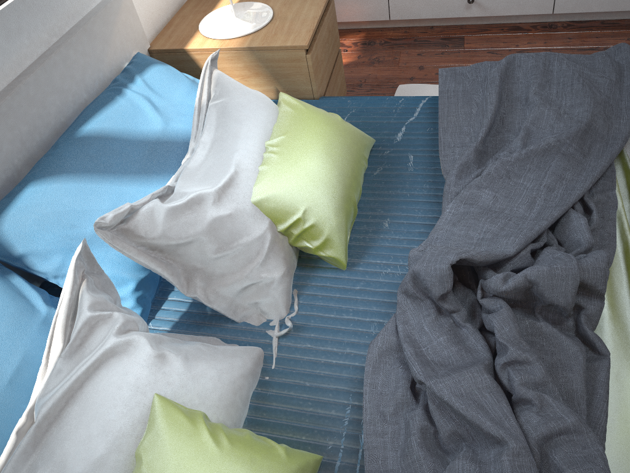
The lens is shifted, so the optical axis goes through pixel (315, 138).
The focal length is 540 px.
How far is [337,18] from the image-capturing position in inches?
111

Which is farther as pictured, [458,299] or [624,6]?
[624,6]

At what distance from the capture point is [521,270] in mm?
1081

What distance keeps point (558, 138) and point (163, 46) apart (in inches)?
52.3

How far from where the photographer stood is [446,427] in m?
0.89

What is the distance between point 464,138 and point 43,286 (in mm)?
1194

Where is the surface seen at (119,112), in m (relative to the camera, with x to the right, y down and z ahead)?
(-0.56, -0.08, 1.52)

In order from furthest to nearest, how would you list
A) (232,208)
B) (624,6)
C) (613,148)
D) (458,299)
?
1. (624,6)
2. (613,148)
3. (232,208)
4. (458,299)

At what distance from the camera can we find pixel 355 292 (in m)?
1.25

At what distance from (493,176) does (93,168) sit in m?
0.98

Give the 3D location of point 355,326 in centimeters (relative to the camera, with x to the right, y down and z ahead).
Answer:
(9, 41, 119)

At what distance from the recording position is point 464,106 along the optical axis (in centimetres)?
157

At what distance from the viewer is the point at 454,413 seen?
90 centimetres

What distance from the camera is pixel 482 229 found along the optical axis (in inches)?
44.8

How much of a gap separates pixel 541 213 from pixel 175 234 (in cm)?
80

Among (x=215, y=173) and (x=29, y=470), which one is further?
(x=215, y=173)

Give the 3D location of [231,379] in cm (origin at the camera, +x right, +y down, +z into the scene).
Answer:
(-17, 47, 106)

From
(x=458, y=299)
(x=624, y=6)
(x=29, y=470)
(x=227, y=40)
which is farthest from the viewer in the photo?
(x=624, y=6)

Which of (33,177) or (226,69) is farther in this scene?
(226,69)

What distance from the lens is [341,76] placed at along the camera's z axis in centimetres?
225

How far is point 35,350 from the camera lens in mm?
1052

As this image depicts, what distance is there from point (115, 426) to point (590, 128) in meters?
1.24

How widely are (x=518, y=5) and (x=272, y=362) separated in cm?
210
